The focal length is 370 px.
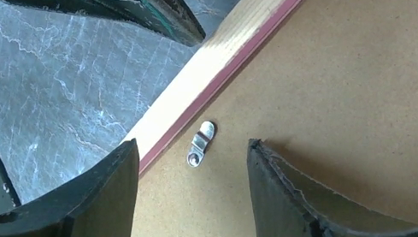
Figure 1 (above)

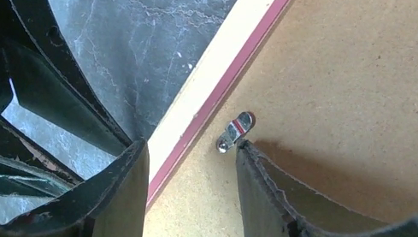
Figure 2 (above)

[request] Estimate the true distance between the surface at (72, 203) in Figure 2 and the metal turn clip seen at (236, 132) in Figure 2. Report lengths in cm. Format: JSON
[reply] {"estimate_cm": 8.6}
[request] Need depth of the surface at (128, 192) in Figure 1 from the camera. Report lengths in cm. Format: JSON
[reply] {"estimate_cm": 12.4}
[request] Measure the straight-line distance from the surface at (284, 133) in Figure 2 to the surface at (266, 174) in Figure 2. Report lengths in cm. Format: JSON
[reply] {"estimate_cm": 4.4}
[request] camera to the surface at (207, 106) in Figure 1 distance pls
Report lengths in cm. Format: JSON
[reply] {"estimate_cm": 16.7}
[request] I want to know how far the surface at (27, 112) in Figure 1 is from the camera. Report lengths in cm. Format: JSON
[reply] {"estimate_cm": 26.7}
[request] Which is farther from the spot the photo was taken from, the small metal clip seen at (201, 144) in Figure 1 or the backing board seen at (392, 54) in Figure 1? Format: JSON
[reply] {"estimate": "small metal clip"}
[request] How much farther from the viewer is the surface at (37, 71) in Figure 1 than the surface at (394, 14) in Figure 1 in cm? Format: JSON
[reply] {"estimate_cm": 13.4}
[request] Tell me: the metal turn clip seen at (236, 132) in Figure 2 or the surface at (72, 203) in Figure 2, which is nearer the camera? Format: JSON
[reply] {"estimate": "surface at (72, 203) in Figure 2"}
